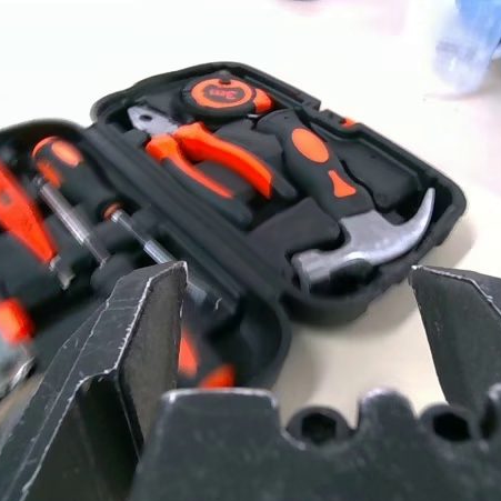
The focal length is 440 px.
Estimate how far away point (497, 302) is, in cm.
7.2
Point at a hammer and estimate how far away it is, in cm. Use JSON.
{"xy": [376, 241], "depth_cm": 23.5}
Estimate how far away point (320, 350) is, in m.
0.219
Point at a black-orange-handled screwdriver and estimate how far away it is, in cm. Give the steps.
Pixel: (10, 204)
Edges: (8, 231), (38, 210)
Size in pixels = √((38 - 8)² + (231 - 210)²) = 37 px
Real size ≈ 1.9 cm
Distance = focal length · real size / size in pixels = 440 · 1.9 / 37 = 22.6 cm
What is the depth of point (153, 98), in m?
0.325
